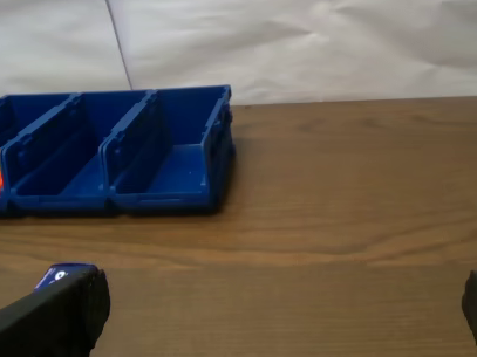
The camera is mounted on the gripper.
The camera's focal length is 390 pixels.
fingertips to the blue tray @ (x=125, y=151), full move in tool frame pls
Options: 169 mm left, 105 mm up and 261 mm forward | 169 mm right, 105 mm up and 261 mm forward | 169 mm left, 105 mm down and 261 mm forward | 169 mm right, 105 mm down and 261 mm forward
169 mm left, 105 mm down and 261 mm forward
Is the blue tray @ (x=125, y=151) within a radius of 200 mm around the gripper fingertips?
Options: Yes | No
No
